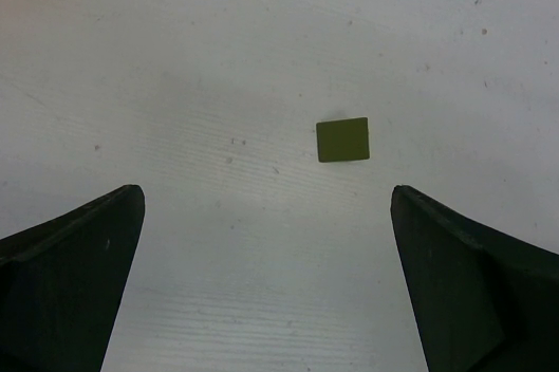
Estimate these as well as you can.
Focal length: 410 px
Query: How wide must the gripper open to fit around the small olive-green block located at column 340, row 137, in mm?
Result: Looks like 37 millimeters.
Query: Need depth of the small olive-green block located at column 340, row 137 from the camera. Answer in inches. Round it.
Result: It's roughly 12 inches from the lens.
